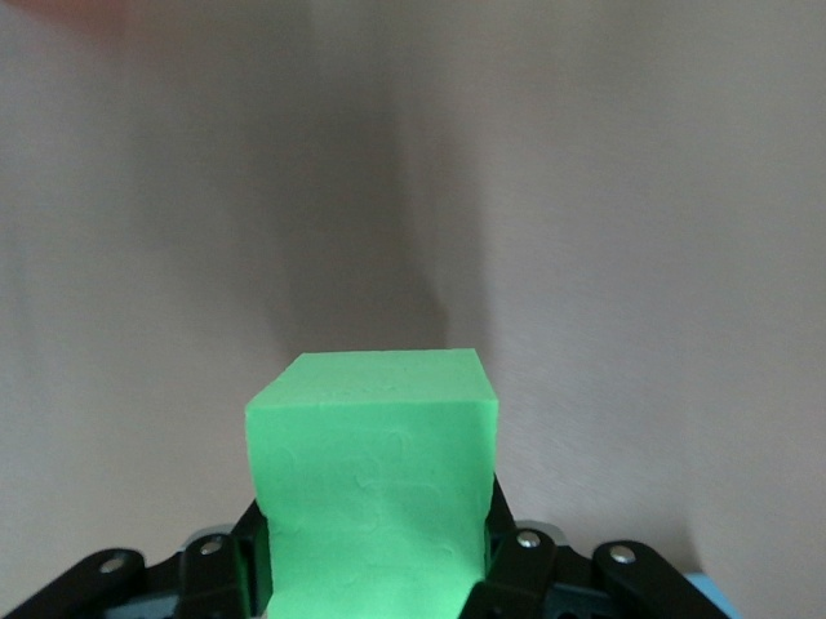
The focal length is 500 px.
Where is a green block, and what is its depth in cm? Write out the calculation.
Pixel: (371, 445)
Edge pixels: (254, 484), (492, 484)
Apparent size = 492 - 254 = 238 px
Physical size: about 5.7 cm
Depth = focal length * physical size / apparent size = 500 * 5.7 / 238 = 12.0 cm
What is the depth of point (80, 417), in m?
0.23
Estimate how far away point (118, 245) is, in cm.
22.0
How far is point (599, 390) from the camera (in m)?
0.22
